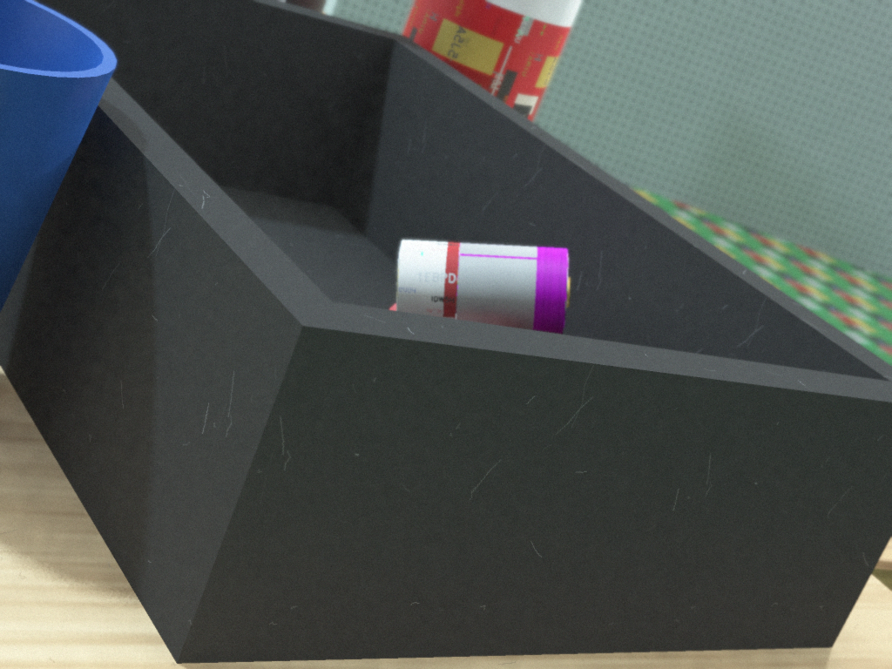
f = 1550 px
<question>what depth is the point at column 395, row 19 at
Answer in meters. Answer in JSON.</question>
<answer>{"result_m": 3.924}</answer>
<question>Which one is more distant from the lens: the battery at column 485, row 283 or the point at column 544, row 104? Answer in JSON.</question>
<answer>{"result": "point at column 544, row 104"}</answer>
<question>Is the point at column 802, row 270 nearer the camera than the point at column 433, row 413 is? Answer in JSON.</question>
<answer>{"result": false}</answer>
<question>Work out how far the point at column 499, row 634 is from the camera's viewpoint. Answer in meters. Answer in JSON.</question>
<answer>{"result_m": 0.348}</answer>
